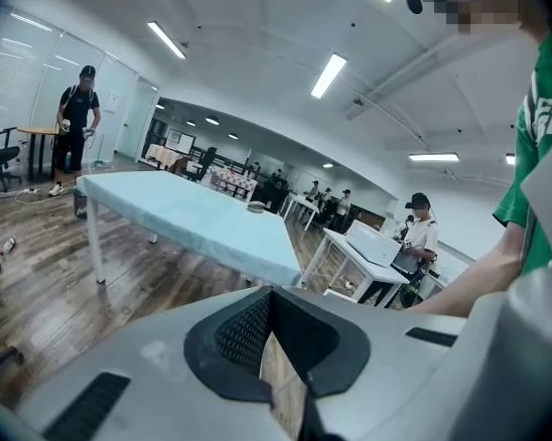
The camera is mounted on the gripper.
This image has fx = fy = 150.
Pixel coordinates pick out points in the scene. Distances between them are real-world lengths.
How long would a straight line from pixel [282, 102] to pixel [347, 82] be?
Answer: Estimated: 1.61 m.
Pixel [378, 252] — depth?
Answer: It's roughly 1.17 m from the lens.
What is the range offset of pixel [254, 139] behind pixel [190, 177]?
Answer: Estimated 1.45 m.
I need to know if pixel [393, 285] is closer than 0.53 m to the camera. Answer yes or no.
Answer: no
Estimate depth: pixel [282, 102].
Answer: Estimated at 3.21 m.
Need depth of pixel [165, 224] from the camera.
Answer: 0.53 m.
